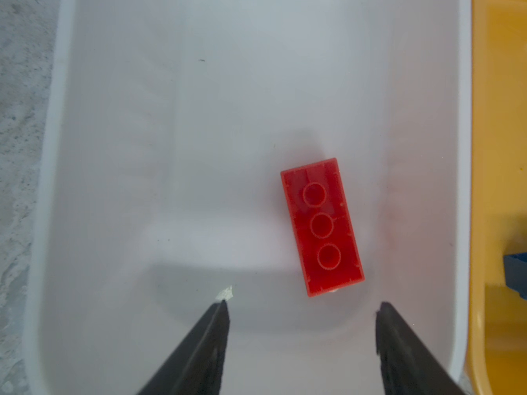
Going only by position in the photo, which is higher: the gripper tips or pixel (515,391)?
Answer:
the gripper tips
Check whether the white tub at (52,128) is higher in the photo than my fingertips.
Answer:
yes
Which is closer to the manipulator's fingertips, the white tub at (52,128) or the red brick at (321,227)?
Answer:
the red brick
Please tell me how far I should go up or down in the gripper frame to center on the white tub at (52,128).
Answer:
up: 5.6 cm
